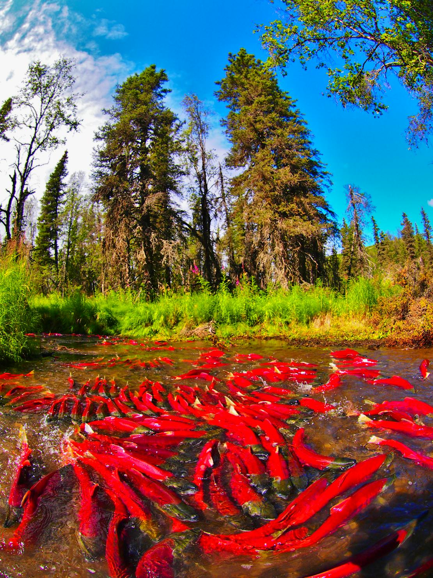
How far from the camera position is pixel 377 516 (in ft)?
6.39

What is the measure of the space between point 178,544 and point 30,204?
150 feet

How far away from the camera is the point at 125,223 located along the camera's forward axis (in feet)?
61.0

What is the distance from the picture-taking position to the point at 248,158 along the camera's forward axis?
22.5 metres

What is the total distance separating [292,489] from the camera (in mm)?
2316

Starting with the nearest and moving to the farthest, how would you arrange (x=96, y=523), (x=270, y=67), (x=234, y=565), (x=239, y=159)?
(x=234, y=565) < (x=96, y=523) < (x=270, y=67) < (x=239, y=159)

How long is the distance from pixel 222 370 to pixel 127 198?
50.8 feet

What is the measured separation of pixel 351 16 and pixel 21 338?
1610cm

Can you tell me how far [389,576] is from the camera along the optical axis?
4.94 ft

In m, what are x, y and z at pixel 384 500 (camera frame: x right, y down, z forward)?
(1.09, 1.37, 2.10)

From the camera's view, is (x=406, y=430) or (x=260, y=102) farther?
(x=260, y=102)

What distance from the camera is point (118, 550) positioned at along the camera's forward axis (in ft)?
5.80

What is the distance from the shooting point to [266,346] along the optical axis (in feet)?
29.1

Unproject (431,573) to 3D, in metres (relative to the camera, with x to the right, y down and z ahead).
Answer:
(1.00, 1.32, 1.50)

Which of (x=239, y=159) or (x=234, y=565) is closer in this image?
(x=234, y=565)

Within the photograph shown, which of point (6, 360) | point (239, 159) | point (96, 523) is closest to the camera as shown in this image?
point (96, 523)

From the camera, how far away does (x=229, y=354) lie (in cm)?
773

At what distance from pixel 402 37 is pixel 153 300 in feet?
48.5

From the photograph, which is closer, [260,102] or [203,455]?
[203,455]

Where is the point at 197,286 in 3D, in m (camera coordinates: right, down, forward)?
(-1.15, -0.18, 19.77)

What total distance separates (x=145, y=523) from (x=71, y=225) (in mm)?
41496

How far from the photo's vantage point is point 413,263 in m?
10.3

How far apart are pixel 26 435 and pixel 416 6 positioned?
16125mm
